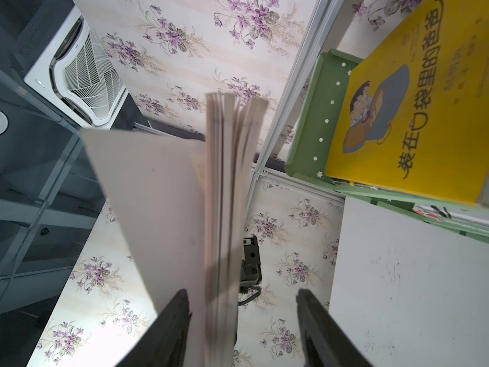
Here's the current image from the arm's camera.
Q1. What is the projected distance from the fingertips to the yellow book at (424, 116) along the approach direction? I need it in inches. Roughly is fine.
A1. Looks like 3 in.

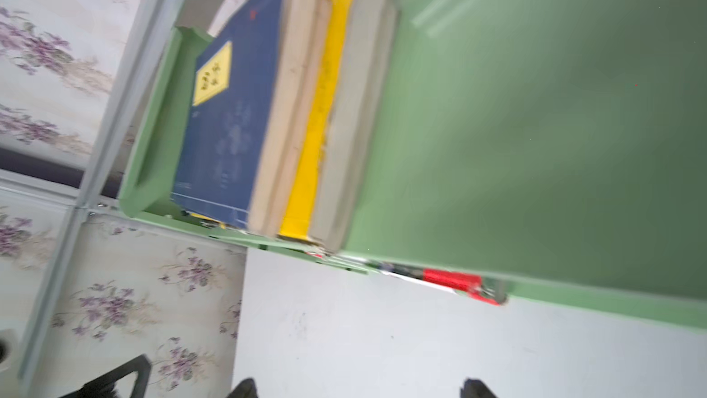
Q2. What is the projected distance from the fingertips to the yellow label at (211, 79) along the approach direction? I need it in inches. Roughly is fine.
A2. Looks like 8 in.

